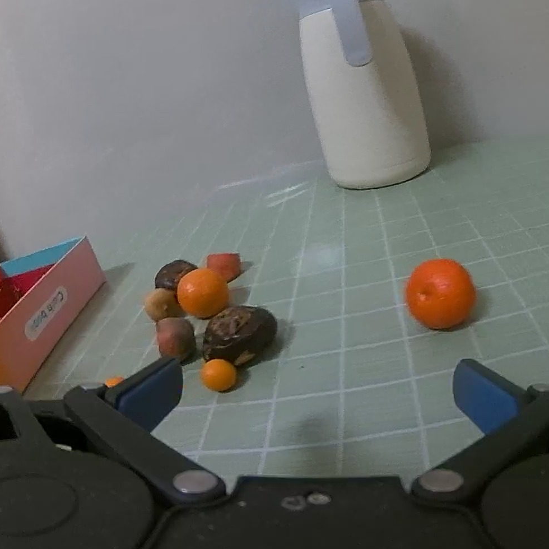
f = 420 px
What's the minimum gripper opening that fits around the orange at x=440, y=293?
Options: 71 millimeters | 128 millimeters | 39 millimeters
39 millimeters
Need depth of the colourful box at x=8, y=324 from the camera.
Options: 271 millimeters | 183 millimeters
271 millimeters
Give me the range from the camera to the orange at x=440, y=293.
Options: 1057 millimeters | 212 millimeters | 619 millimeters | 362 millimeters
212 millimeters
